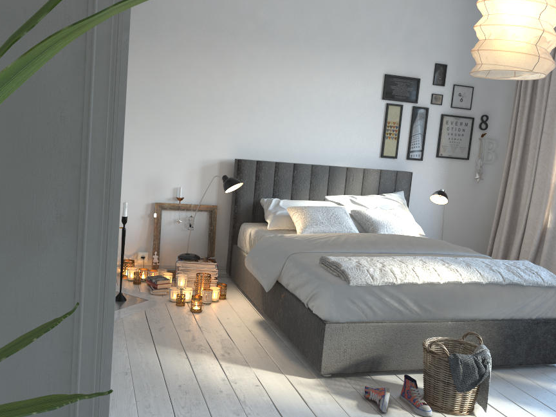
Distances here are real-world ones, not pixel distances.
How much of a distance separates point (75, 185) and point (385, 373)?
2.56m

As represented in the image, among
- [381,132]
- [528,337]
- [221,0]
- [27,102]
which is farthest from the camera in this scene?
[381,132]

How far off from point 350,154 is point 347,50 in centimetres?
93

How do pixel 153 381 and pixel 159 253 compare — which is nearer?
pixel 153 381

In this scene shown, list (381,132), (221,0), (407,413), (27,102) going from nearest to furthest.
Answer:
(27,102) < (407,413) < (221,0) < (381,132)

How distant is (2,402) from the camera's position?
104 cm

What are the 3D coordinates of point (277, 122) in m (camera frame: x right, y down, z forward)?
(-0.01, -0.75, 5.01)

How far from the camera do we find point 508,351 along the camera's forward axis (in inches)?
132

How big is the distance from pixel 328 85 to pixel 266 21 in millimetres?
776

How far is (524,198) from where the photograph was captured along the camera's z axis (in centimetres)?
522

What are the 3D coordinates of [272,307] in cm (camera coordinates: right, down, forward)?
(-4, 66, 380)

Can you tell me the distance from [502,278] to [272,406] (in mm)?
1563

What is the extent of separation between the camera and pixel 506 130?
576cm

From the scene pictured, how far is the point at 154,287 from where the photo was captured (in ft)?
14.2

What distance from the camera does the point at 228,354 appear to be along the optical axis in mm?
3264

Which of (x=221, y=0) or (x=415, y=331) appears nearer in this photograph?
(x=415, y=331)

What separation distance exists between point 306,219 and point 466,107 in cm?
231

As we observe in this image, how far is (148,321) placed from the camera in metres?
3.69

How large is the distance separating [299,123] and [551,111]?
7.15ft

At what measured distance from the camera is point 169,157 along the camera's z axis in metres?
4.77

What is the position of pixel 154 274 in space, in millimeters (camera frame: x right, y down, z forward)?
(-1000, 532, 4585)

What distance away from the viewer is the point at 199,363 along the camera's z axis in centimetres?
308

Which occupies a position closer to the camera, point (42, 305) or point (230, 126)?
point (42, 305)
